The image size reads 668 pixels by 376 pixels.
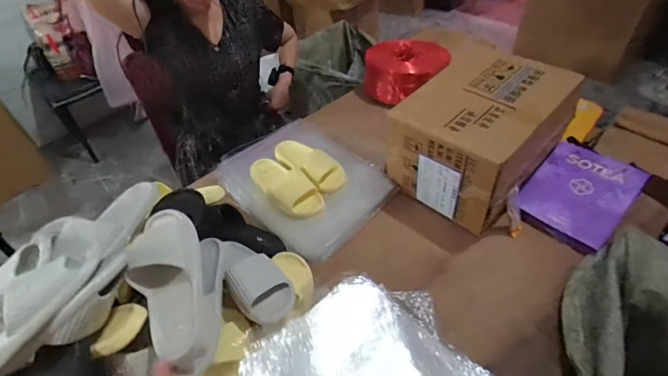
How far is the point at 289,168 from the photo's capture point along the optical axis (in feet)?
3.34

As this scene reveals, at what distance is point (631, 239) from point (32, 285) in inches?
40.03

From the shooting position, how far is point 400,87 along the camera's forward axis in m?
1.17

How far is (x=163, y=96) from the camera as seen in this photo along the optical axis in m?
1.28

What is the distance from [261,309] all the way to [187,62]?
78.0 cm

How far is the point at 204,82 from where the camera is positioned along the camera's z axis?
1135 mm

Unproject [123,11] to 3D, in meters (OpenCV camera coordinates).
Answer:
(-0.481, -0.403, 0.878)

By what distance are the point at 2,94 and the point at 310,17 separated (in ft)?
5.18

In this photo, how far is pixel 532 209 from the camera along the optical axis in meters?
0.87

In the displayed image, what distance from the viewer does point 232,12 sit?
42.74 inches

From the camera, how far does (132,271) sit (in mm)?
610

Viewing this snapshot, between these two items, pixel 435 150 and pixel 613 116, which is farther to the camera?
pixel 613 116

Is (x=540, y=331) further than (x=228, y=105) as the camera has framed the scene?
No

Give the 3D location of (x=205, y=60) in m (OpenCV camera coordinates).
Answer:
(-0.367, -0.364, 1.095)

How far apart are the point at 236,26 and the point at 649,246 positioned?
1.11m

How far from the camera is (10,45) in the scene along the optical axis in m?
1.81

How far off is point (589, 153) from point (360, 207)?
0.57m

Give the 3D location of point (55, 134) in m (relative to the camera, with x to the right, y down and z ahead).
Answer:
(-1.519, -0.291, 2.092)

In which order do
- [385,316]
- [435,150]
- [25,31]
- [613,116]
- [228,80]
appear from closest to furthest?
[385,316], [435,150], [228,80], [613,116], [25,31]

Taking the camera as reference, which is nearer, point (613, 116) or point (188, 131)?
point (188, 131)

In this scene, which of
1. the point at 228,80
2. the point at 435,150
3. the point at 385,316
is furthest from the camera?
the point at 228,80

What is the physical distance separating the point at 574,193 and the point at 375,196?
0.46 metres

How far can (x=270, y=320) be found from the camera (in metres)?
0.70
